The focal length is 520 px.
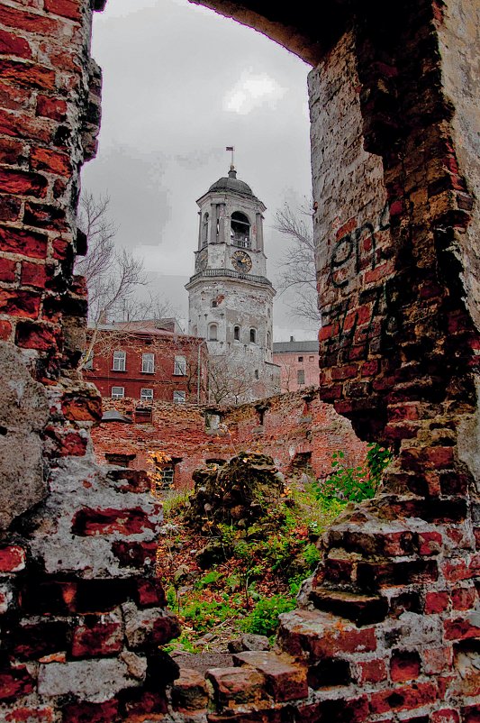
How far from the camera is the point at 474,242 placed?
2674 mm

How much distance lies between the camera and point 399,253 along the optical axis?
2846mm

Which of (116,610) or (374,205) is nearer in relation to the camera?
(116,610)

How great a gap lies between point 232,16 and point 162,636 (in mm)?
3726

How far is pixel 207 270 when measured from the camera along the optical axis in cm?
3959

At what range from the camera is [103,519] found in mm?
1631

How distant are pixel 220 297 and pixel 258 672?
3750cm

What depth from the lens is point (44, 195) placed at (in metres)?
1.74

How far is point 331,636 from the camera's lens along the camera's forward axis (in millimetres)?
1918

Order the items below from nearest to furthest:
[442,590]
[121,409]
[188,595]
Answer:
[442,590], [188,595], [121,409]

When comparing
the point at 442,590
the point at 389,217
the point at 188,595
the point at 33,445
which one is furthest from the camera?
the point at 188,595

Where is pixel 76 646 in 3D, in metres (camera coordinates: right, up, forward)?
(-0.47, -0.82, 1.50)

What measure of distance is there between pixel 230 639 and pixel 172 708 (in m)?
2.57

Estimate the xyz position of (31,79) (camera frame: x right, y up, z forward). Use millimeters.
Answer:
(-708, 958, 1775)

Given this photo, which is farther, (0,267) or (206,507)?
(206,507)

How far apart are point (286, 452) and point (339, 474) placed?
11.2 m

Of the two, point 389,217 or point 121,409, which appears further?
point 121,409

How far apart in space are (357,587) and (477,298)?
1.48 metres

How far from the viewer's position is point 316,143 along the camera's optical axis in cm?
392

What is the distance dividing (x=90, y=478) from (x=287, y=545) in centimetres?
434

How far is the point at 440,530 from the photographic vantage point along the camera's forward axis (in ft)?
7.41

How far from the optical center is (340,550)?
7.54 feet

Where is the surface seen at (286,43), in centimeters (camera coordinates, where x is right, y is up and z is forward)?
(34, 228, 374)
